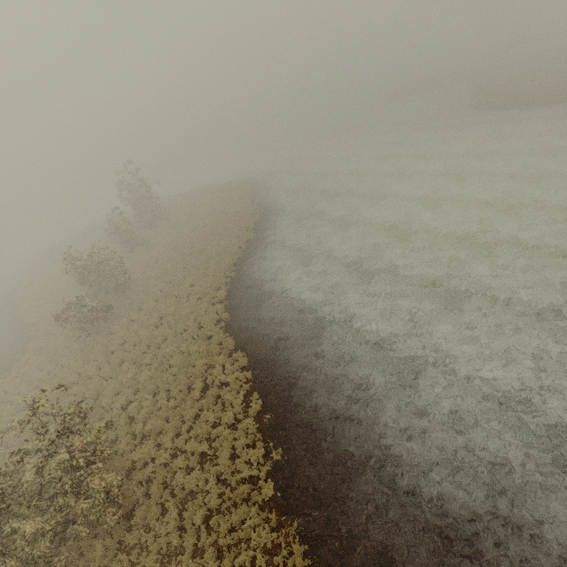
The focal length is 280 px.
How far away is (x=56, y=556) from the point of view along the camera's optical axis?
31.4ft

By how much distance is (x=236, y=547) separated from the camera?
357 inches

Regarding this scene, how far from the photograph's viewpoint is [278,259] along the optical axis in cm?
2253

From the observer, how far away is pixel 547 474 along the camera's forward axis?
28.3 feet

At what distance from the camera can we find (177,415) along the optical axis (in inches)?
522

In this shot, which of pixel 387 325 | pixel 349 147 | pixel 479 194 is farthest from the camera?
pixel 349 147

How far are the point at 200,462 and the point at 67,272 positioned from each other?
726 inches

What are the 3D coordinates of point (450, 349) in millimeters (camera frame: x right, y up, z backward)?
(7497, -2963, -12727)

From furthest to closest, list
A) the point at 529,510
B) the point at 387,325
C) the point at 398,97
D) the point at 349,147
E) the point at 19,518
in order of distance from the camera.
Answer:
the point at 398,97, the point at 349,147, the point at 387,325, the point at 19,518, the point at 529,510

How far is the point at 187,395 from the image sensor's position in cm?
1437

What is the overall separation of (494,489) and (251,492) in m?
7.89

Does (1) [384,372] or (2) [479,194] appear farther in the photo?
(2) [479,194]

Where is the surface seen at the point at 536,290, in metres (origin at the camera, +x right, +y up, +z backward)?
(12.58, -0.33, -14.10)

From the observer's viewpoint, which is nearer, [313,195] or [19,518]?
[19,518]

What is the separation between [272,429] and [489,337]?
34.2ft

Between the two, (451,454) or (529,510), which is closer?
(529,510)

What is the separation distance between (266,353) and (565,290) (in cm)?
1500
